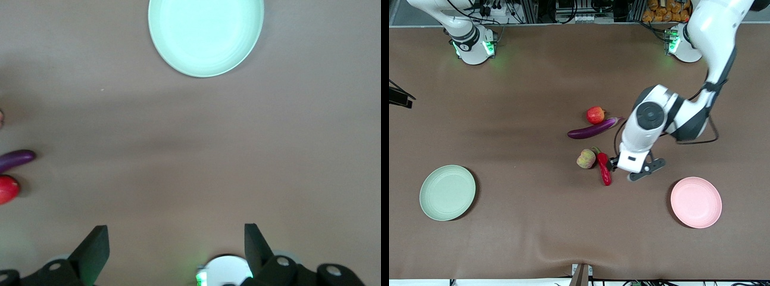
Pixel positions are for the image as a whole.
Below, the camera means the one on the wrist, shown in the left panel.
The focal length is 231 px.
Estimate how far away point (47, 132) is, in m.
0.583
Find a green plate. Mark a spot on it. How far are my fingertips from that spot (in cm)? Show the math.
Where the fingertips would meet: at (176, 228), depth ≈ 16.4 cm
Green plate: at (206, 35), depth ≈ 47.9 cm
Ahead = object depth - fingertip depth = 47.9 - 16.4 = 31.5 cm
Right of the fingertips ≈ 3.9 cm
Down from the fingertips ≈ -28.6 cm
Distance = sqrt(ahead^2 + right^2 + down^2) = sqrt(31.5^2 + 3.9^2 + (-28.6)^2) = 42.7 cm
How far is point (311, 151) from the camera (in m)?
0.553
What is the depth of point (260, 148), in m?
0.560
